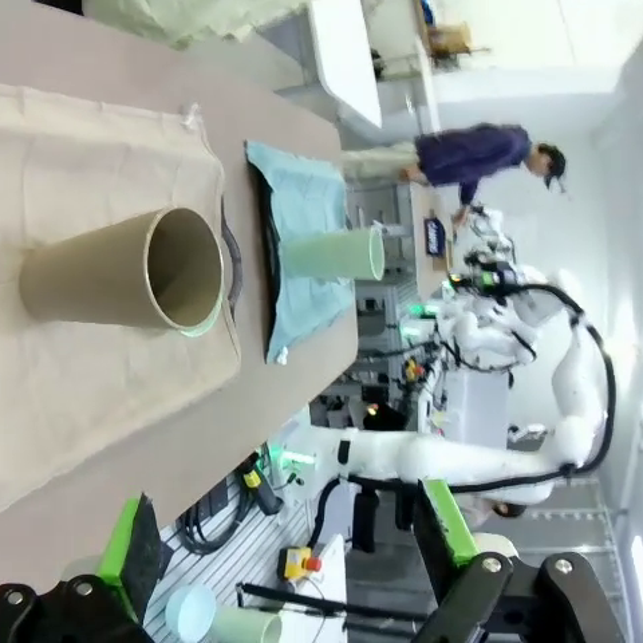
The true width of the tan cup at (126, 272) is 7.2cm.
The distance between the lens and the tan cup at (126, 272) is 29.6cm.
